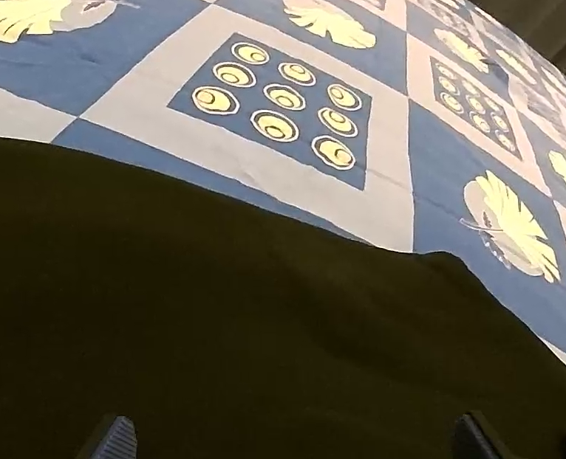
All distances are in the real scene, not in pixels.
measured distance point column 162, row 0 to point column 307, row 179: 0.258 m
camera-nearest of point column 353, row 395 and point column 255, row 116: point column 353, row 395
point column 149, row 80 z-depth: 0.301 m
extra depth of point column 162, row 0 over point column 517, row 301: 0.082 m
depth reading for point column 323, row 175: 0.303 m
